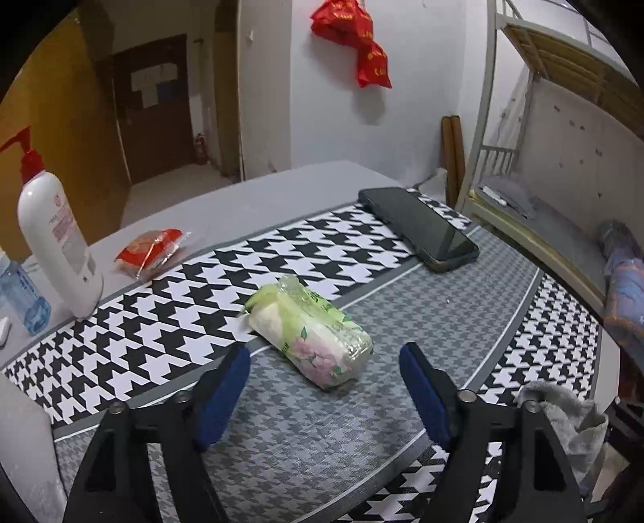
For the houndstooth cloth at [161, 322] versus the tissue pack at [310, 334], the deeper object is the houndstooth cloth.
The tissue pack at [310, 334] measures 0.041 meters across.
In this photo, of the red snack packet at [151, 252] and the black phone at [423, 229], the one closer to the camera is the red snack packet.
